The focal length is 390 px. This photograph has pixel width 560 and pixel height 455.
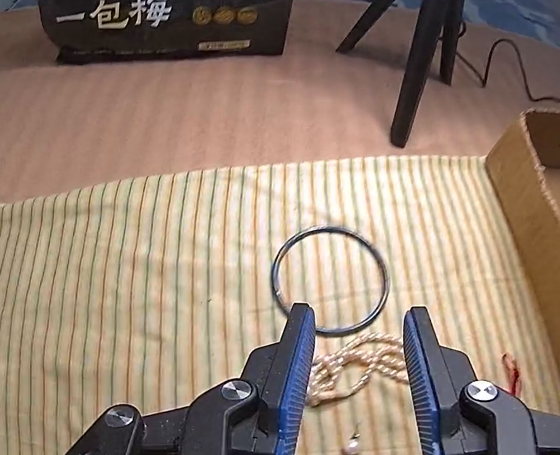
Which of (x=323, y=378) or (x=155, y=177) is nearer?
(x=323, y=378)

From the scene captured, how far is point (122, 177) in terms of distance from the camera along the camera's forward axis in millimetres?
255

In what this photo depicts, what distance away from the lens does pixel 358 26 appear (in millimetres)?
327

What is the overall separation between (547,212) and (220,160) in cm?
22.0

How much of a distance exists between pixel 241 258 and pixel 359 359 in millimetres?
89

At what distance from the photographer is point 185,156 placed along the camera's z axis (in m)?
0.269

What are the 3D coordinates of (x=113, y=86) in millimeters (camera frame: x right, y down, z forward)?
(-150, -119, 304)

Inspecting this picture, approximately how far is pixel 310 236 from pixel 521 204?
0.485 feet

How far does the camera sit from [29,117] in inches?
10.93

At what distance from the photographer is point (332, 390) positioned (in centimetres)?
19.1

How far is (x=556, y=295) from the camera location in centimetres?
19.7

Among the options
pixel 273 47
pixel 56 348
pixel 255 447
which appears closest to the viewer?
pixel 255 447

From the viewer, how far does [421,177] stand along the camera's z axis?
0.273 m

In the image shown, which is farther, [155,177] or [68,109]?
[68,109]

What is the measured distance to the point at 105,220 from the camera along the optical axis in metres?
0.235

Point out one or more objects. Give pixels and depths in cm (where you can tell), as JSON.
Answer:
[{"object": "single pearl earring", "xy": [351, 448], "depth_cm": 17.4}, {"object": "dark bangle", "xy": [329, 277]}, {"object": "red cord", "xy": [511, 369]}, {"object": "black tripod", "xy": [432, 28], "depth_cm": 24.3}, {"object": "pearl necklace", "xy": [355, 366]}, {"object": "striped cloth", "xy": [71, 294], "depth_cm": 20.9}]

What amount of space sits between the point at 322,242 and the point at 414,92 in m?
0.142

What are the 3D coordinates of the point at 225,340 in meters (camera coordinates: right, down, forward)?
(-0.031, 0.061, 0.205)
